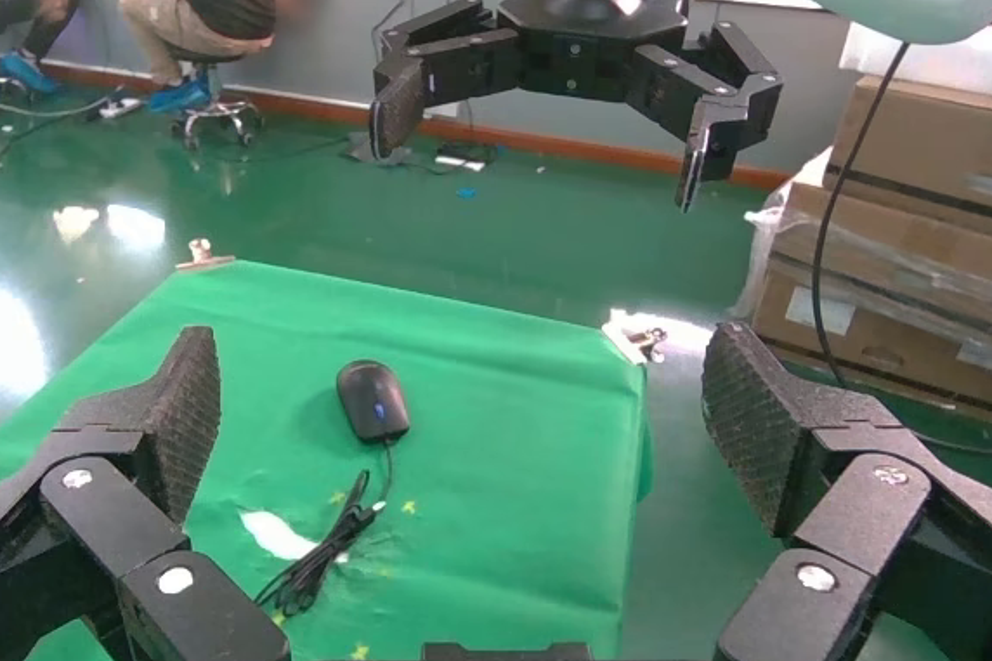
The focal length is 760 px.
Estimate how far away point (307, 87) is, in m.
3.40
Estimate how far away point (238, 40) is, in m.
2.98
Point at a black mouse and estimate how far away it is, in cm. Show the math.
Position in the image: (370, 392)
Edges: (345, 412), (402, 390)
Size in pixels = √((402 - 345)² + (412 - 390)²) = 61 px
Physical size ≈ 5.8 cm
Depth = focal length · physical size / size in pixels = 760 · 5.8 / 61 = 72.3 cm
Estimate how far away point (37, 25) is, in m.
3.45
